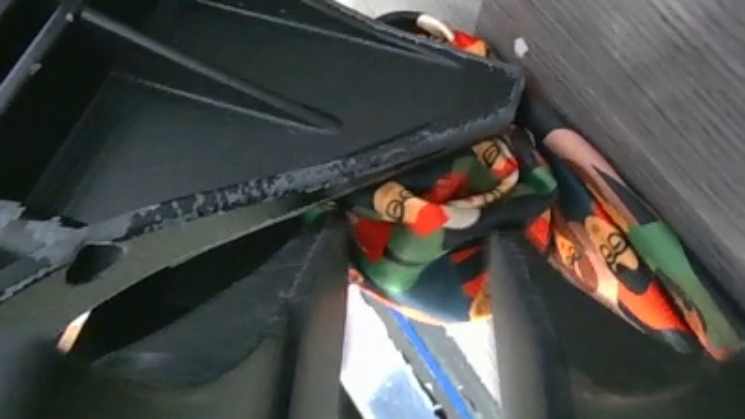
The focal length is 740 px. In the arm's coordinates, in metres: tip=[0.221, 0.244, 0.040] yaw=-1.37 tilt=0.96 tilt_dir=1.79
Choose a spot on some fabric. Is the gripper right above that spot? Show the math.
Fabric: pixel (538, 180)
Going straight down, the gripper lands at: (539, 161)
Offset right in the picture ≈ 0.009 m
Offset up in the picture ≈ 0.010 m, after correcting for the viewing angle (in raw pixels, the point is below the landing spot)
Picture right, in the arm's axes = (cos(yaw), sin(yaw)) = (cos(-1.37), sin(-1.37)) = (0.199, -0.980)
Picture up, in the arm's axes = (-sin(yaw), cos(yaw)) = (0.980, 0.199)
Move = offset right × picture right + offset up × picture up = 0.009 × (0.199, -0.980) + 0.010 × (0.980, 0.199) = (0.012, -0.007) m
Target = tip + move = (0.221, 0.244) + (0.012, -0.007) = (0.233, 0.237) m
Distance to move = √(0.012² + (-0.007)²) = 0.014 m
Lined up (within 0.02 m)? 0.014 < 0.02, so yes
